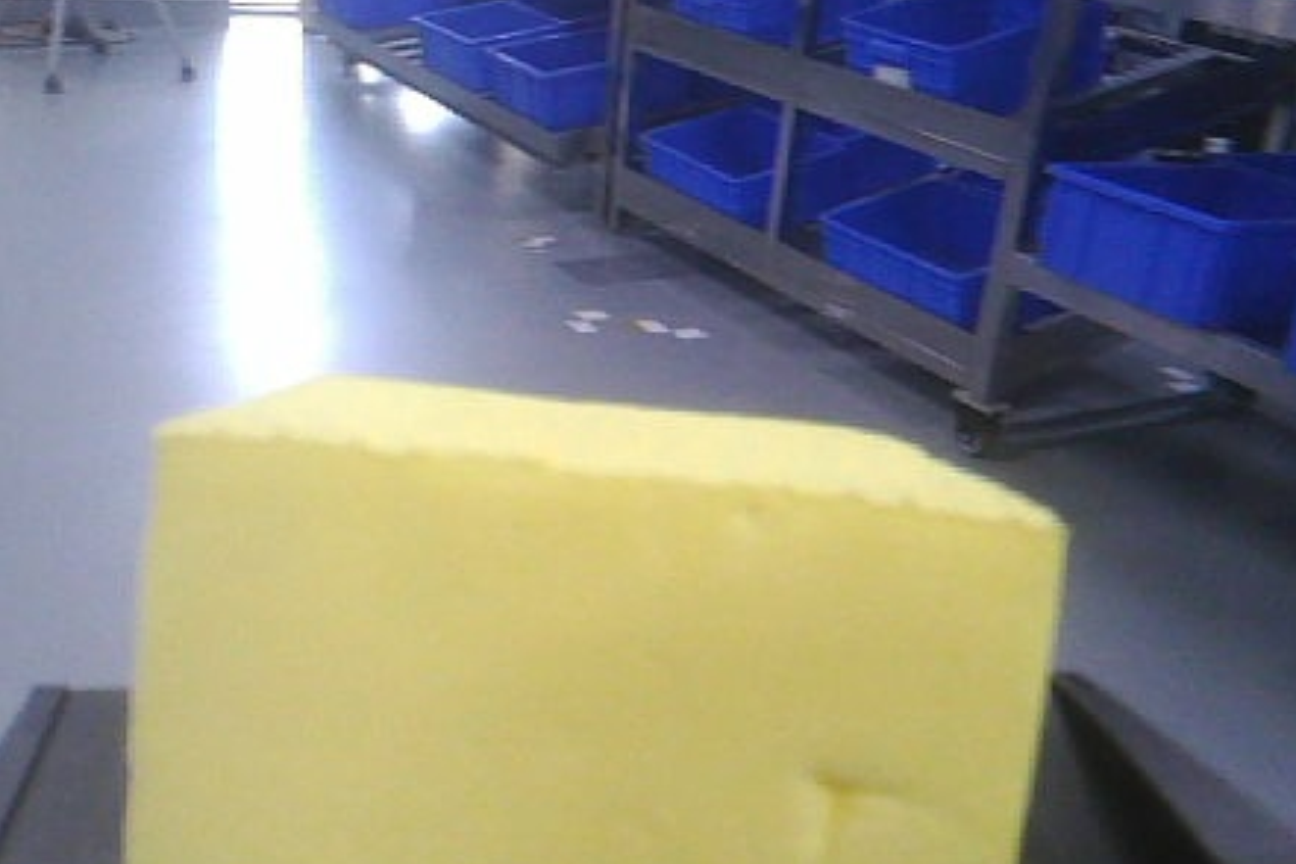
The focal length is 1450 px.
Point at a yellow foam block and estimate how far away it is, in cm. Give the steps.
Pixel: (589, 742)
Opposite edges: (134, 746), (1019, 823)
Size in the image = √((1019 - 134)² + (823 - 746)²) = 888 px
Real size ≈ 5.2 cm
Depth = focal length · real size / size in the image = 1450 · 5.2 / 888 = 8.5 cm
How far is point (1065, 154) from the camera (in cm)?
255.6
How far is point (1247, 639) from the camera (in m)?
2.094
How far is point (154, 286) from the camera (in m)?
3.138
